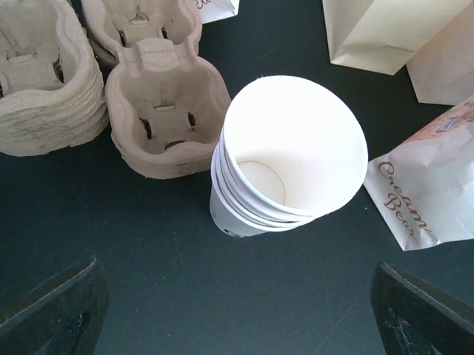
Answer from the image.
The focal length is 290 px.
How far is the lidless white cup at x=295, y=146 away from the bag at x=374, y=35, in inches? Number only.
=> 10.1
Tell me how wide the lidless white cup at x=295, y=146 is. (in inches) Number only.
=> 3.4
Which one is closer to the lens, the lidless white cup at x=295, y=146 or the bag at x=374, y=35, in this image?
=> lidless white cup
